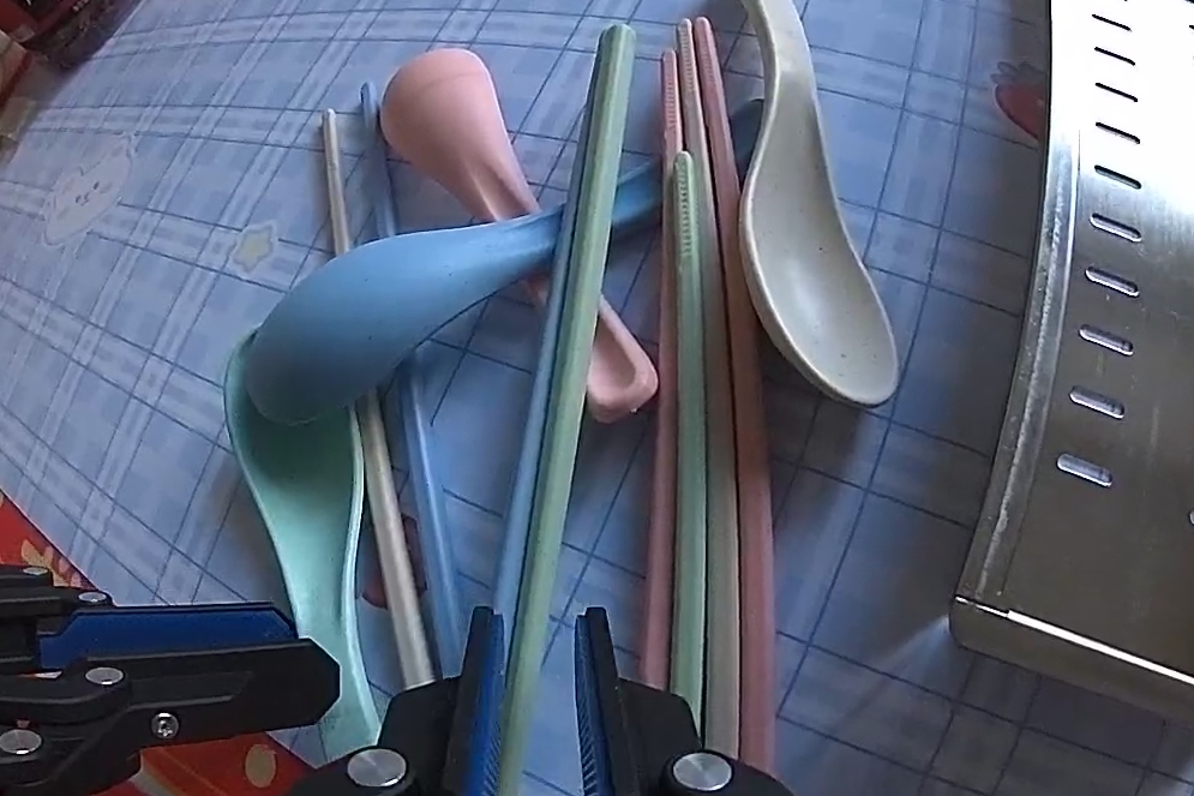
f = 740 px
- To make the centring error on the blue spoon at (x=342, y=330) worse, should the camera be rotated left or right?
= right
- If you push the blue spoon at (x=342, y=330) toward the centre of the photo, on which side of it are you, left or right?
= left
